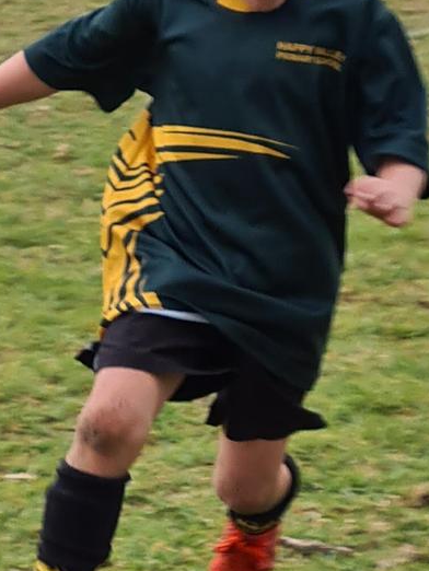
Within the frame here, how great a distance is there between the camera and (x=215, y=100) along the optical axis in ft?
20.0

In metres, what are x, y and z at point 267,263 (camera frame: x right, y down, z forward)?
(0.09, -0.04, 6.07)

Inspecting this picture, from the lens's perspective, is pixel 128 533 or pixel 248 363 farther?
pixel 128 533

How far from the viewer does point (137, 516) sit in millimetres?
7715

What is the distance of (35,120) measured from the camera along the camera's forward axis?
12678mm

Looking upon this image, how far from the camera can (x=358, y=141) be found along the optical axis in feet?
20.1

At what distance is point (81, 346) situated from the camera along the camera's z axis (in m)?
9.33

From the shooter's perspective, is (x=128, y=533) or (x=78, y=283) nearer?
(x=128, y=533)

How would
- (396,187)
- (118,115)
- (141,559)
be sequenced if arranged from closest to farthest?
(396,187)
(141,559)
(118,115)

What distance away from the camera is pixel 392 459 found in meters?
8.17

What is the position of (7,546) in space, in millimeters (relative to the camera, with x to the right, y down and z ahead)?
(-425, 535, 7448)

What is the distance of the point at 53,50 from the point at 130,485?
170 centimetres

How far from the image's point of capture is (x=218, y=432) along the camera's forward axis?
8512 mm

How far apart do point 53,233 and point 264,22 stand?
469 cm

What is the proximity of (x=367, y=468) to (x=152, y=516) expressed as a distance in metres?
0.61

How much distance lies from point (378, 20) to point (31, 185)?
17.8ft

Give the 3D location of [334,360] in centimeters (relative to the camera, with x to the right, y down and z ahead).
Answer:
(30, 19, 921)

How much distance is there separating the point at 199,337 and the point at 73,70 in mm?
705

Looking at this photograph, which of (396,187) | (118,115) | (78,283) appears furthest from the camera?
(118,115)

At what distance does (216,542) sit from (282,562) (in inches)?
6.0

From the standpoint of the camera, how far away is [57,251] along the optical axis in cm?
1054

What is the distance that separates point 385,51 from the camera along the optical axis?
19.9 ft

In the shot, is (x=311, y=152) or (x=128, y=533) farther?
(x=128, y=533)
